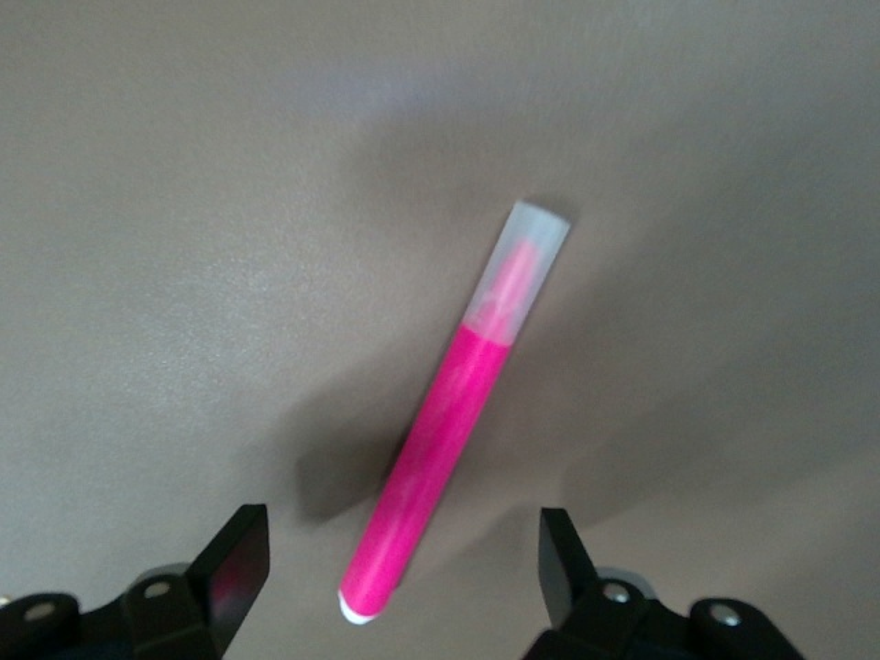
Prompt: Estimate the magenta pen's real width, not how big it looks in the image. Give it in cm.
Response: 1.6 cm

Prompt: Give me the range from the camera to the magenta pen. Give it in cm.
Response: 15.4 cm

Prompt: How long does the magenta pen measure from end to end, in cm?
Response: 13.7 cm

